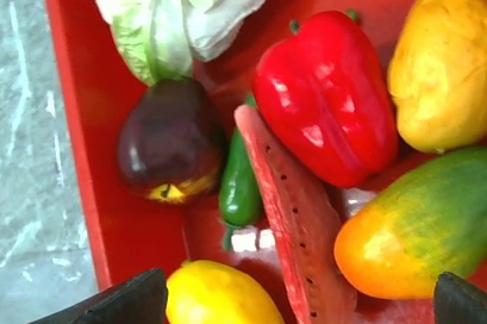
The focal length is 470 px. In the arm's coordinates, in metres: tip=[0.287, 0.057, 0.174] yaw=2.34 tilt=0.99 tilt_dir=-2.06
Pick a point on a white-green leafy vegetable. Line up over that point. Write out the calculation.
White-green leafy vegetable: pixel (175, 0)
Where the gripper would land: (388, 267)
Offset right in the image: about -0.130 m
Offset up in the image: about 0.163 m
Image right, in the arm's axes = (cos(yaw), sin(yaw)) = (cos(2.34), sin(2.34)) = (-0.696, 0.718)
Image up, in the arm's axes = (-sin(yaw), cos(yaw)) = (-0.718, -0.696)
Move = offset right * image right + offset up * image up = -0.130 * (-0.696, 0.718) + 0.163 * (-0.718, -0.696) = (-0.027, -0.207) m
Target = tip + move = (0.287, 0.057) + (-0.027, -0.207) = (0.260, -0.150) m
Length of the move = sqrt((-0.027)^2 + (-0.207)^2) = 0.209 m
Lined up before the move (within 0.02 m)? 0.209 >= 0.02, so no
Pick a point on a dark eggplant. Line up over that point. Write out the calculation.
Dark eggplant: pixel (173, 137)
Where the gripper would land: (388, 267)
Offset right in the image: about -0.135 m
Offset up in the image: about 0.079 m
Image right, in the arm's axes = (cos(yaw), sin(yaw)) = (cos(2.34), sin(2.34)) = (-0.696, 0.718)
Image up, in the arm's axes = (-sin(yaw), cos(yaw)) = (-0.718, -0.696)
Move = offset right * image right + offset up * image up = -0.135 * (-0.696, 0.718) + 0.079 * (-0.718, -0.696) = (0.037, -0.152) m
Target = tip + move = (0.287, 0.057) + (0.037, -0.152) = (0.324, -0.095) m
Length of the move = sqrt(0.037^2 + (-0.152)^2) = 0.156 m
Lined up before the move (within 0.02 m)? 0.156 >= 0.02, so no
